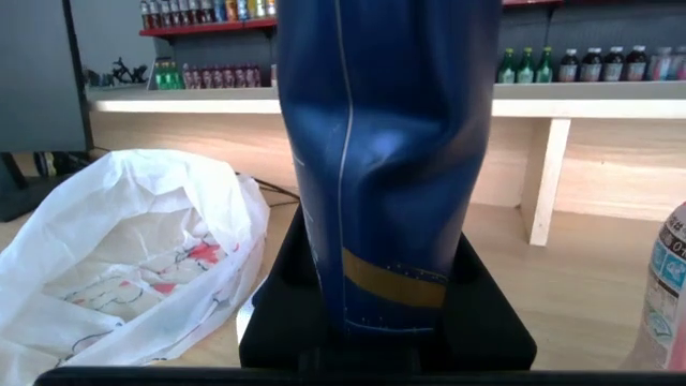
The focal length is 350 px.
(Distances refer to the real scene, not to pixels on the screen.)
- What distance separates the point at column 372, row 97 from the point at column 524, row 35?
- 171.0 centimetres
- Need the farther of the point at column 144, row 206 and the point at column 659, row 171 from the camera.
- the point at column 144, row 206
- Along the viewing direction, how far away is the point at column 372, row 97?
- 4.9 centimetres
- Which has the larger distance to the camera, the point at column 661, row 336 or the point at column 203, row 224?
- the point at column 203, row 224
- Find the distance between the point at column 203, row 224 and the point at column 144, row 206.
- 9.6 centimetres
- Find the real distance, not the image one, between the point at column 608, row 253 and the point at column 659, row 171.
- 12.7 centimetres
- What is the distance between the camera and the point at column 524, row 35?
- 143.8 centimetres
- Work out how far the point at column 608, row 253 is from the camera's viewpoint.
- 39.6 centimetres
